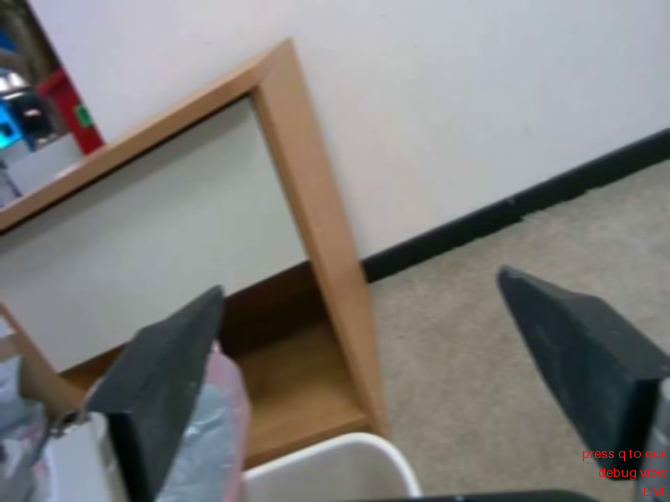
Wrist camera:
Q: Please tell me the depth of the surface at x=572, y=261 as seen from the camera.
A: approx. 670 millimeters
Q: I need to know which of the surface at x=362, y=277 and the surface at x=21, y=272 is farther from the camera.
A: the surface at x=362, y=277
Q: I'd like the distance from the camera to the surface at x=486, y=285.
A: approx. 713 millimeters
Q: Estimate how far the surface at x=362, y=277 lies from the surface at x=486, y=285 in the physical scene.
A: approx. 261 millimeters
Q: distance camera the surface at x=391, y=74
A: approx. 675 millimeters
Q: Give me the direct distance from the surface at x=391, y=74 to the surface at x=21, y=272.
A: approx. 624 millimeters
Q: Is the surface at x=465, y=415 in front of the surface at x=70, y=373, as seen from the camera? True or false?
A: false
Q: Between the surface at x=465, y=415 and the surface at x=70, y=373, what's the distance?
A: approx. 585 millimeters
